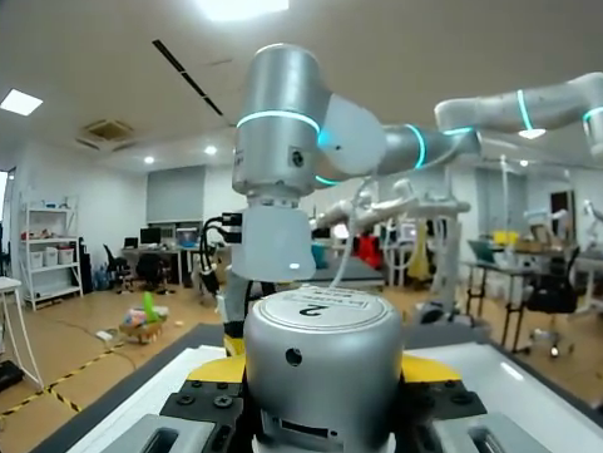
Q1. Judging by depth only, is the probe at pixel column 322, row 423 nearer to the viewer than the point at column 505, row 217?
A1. yes

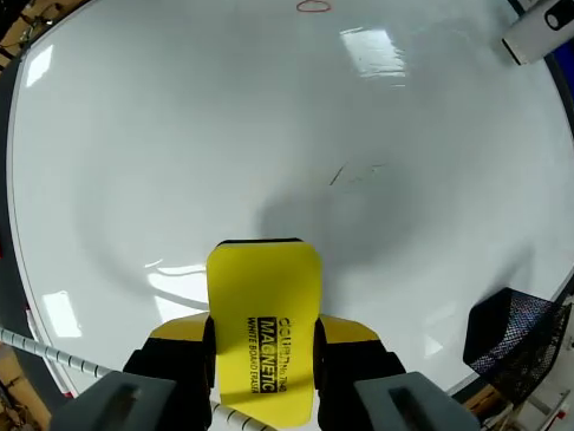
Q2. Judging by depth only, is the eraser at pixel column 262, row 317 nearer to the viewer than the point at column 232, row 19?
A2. yes

